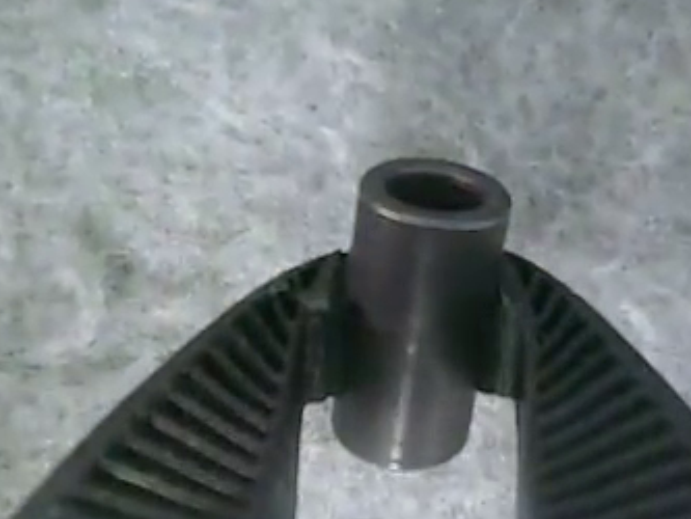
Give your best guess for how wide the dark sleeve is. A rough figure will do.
2 cm.
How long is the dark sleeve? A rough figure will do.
4 cm.
